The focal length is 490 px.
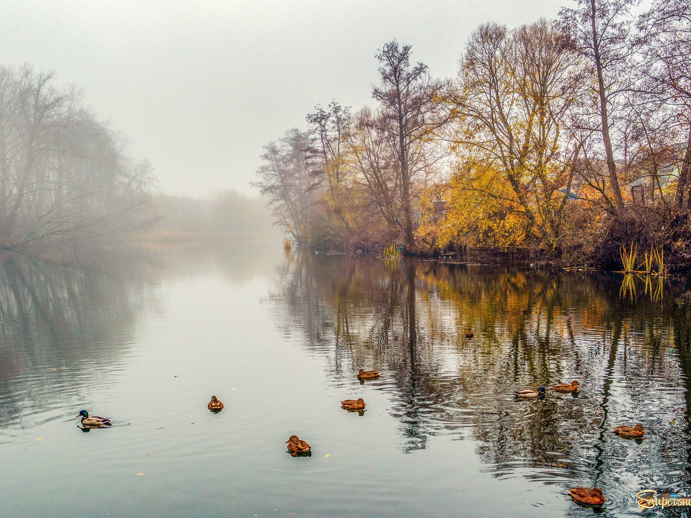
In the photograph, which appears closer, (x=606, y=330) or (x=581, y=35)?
(x=606, y=330)

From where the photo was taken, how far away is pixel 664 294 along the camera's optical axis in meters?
14.4

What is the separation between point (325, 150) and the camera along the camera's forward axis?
41.6 metres

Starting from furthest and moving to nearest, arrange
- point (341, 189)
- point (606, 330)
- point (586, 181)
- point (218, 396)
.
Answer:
point (341, 189) → point (586, 181) → point (606, 330) → point (218, 396)

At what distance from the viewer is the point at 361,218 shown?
38296 mm

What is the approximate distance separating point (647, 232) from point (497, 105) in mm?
9891

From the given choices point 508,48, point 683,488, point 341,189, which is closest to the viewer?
point 683,488

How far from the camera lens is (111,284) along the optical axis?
2159 cm

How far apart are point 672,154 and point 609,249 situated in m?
5.41

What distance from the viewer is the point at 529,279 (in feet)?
64.9

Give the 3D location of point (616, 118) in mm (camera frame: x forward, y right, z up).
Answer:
(18255, 10111, 5252)

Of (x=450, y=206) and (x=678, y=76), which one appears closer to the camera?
(x=678, y=76)

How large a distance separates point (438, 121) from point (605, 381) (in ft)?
80.6

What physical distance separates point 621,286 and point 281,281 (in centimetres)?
1368

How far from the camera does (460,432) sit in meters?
5.26

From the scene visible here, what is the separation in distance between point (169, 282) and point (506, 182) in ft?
55.9

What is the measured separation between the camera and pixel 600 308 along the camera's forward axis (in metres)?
12.5

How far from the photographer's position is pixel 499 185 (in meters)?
24.9

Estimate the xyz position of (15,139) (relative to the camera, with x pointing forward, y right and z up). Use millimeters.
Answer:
(39988, -26380, 9562)

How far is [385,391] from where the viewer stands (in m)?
6.78

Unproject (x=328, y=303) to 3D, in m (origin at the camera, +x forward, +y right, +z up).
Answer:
(15.17, -0.53, -1.36)

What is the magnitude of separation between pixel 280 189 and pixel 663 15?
124 ft

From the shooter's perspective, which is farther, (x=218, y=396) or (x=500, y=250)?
(x=500, y=250)
